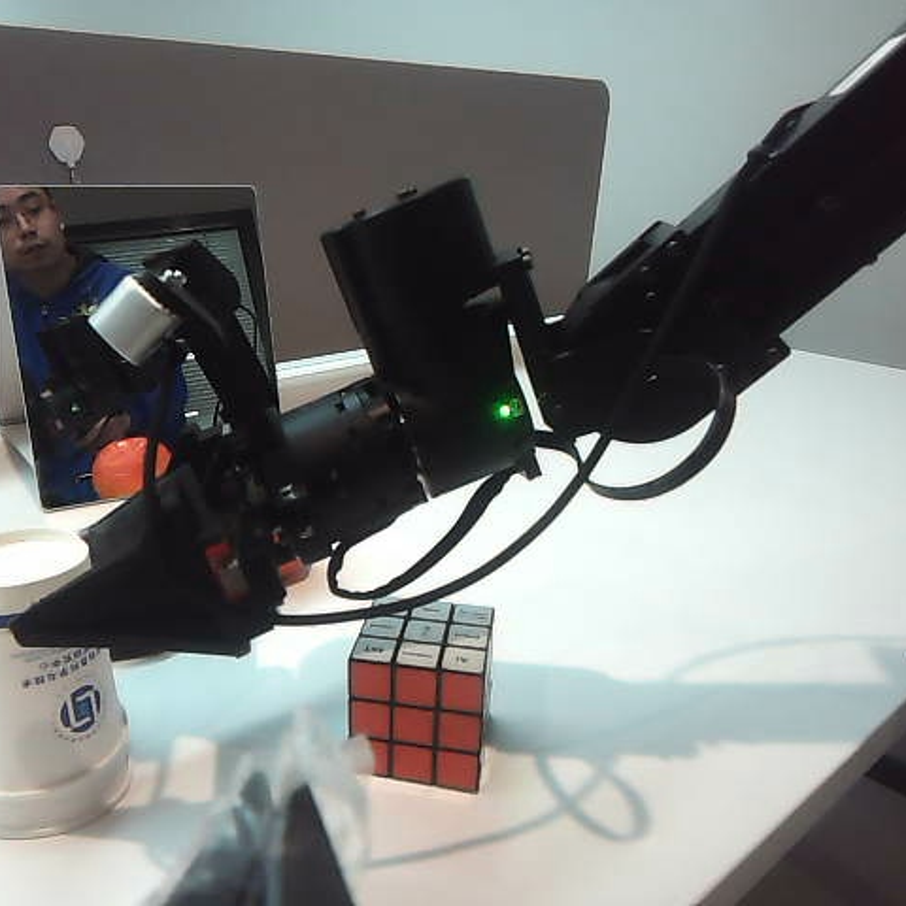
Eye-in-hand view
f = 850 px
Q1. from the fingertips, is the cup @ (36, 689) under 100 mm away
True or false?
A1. false

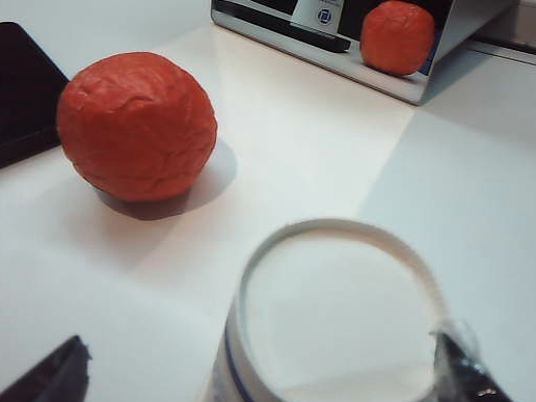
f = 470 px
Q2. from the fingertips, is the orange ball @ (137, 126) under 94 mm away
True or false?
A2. false

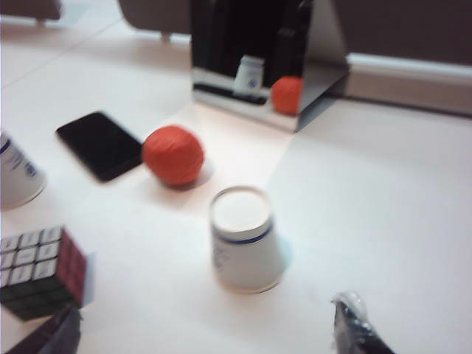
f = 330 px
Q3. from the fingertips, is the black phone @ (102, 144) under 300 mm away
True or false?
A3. false

